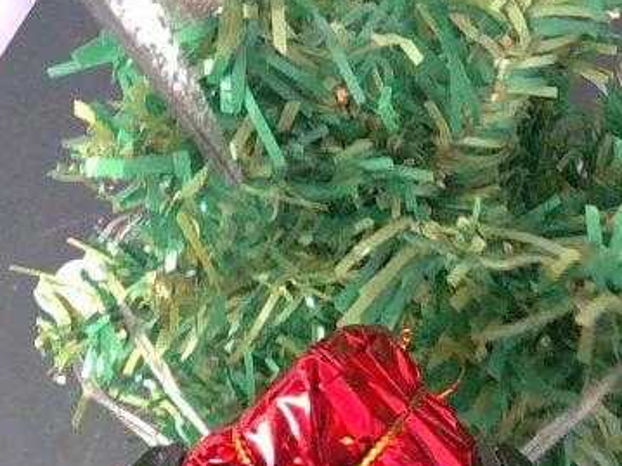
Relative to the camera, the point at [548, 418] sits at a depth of 4.3in.
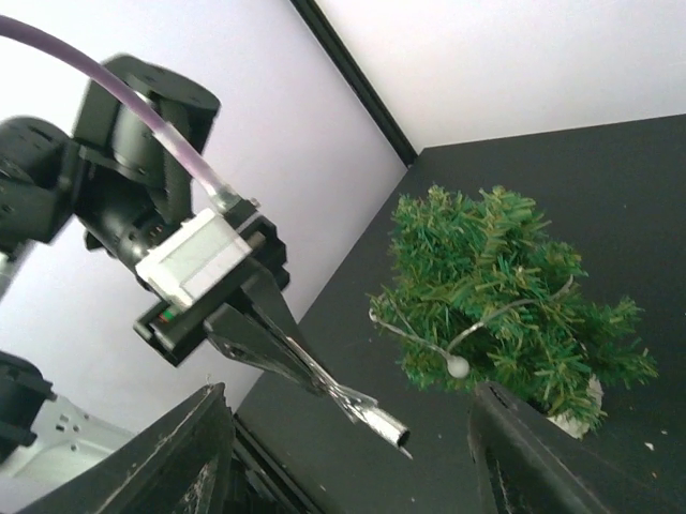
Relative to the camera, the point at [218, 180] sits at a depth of 8.0in.
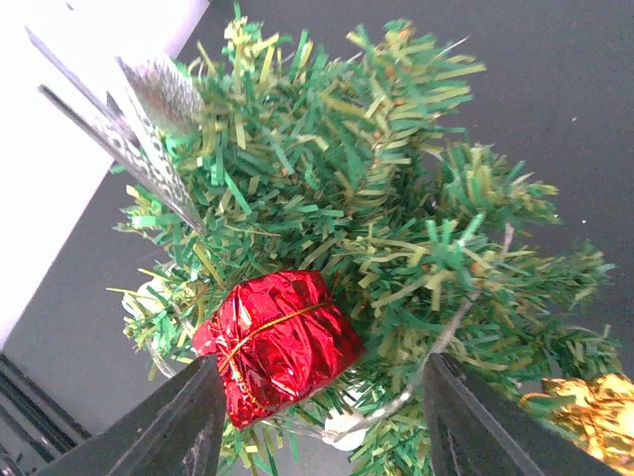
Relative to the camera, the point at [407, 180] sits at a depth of 6.8in.
